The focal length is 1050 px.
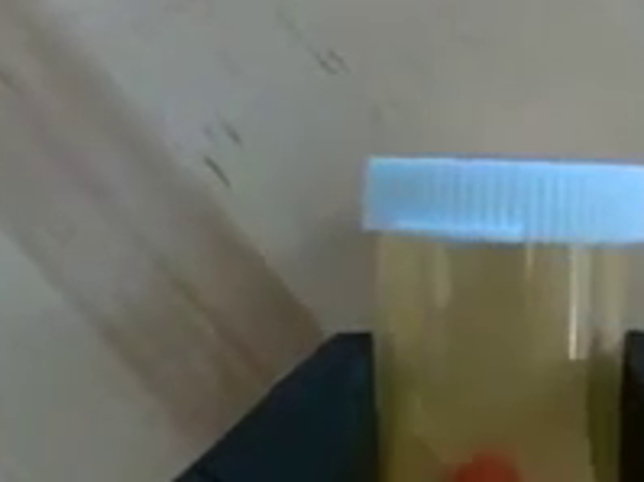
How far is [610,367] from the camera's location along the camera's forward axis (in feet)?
0.32

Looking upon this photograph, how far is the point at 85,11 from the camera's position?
112 millimetres

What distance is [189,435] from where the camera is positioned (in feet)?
0.36

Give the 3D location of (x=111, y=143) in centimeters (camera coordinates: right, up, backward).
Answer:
(-2.2, 1.0, -11.1)

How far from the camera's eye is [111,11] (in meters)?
0.11

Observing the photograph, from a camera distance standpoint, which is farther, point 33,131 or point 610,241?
point 33,131

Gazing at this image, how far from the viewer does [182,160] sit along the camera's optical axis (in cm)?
11.1

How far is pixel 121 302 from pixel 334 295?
2.2 centimetres

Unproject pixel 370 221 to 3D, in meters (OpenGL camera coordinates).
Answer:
(0.005, 0.002, -0.097)

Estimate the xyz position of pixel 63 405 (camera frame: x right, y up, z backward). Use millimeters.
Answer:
(-27, -17, -112)

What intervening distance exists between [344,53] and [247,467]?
0.05m

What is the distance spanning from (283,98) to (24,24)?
1.12 inches

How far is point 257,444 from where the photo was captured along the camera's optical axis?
0.08 m

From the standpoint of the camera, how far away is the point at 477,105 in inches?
4.21

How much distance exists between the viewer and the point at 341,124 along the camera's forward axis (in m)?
0.11

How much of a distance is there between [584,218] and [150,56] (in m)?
0.05

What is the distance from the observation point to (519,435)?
0.309 feet
